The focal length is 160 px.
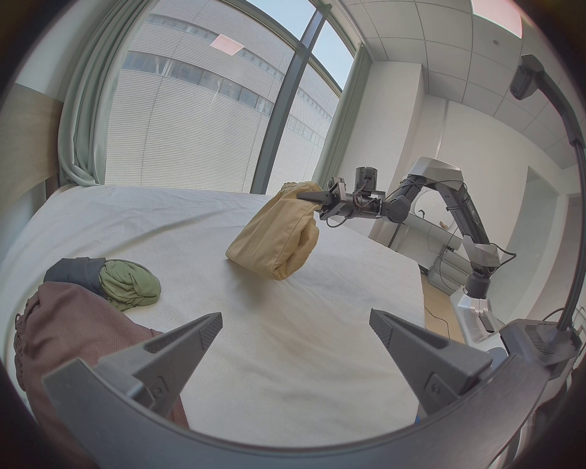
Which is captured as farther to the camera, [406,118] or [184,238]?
[406,118]

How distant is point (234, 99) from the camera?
101.0cm

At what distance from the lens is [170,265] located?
31.5 centimetres

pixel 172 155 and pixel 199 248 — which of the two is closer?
pixel 199 248

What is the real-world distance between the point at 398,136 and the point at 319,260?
2.105 metres

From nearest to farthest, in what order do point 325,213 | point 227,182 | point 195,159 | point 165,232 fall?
1. point 325,213
2. point 165,232
3. point 195,159
4. point 227,182

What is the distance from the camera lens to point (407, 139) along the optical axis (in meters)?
1.600

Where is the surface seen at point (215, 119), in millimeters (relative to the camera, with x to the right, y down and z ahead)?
(-610, -904, 996)

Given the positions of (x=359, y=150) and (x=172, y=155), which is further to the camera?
(x=359, y=150)

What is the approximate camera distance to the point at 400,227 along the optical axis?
225.2cm

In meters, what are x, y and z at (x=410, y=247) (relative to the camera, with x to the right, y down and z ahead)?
(1.986, 0.220, 2.282)

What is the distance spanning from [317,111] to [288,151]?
68.9 cm

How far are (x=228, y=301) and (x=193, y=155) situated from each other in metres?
1.215

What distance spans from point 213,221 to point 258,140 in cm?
114.4

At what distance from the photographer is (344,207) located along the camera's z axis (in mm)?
338

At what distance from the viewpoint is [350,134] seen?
1923mm

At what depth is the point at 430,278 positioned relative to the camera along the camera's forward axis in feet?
5.981

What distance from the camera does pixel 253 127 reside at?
1.259 meters

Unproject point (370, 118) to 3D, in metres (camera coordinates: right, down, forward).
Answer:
(1.081, -1.605, 1.741)

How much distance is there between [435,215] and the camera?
1.900 m

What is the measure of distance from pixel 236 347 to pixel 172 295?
16.2 cm

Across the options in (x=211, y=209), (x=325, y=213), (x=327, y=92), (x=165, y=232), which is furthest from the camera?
(x=327, y=92)

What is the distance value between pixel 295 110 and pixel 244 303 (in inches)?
70.92
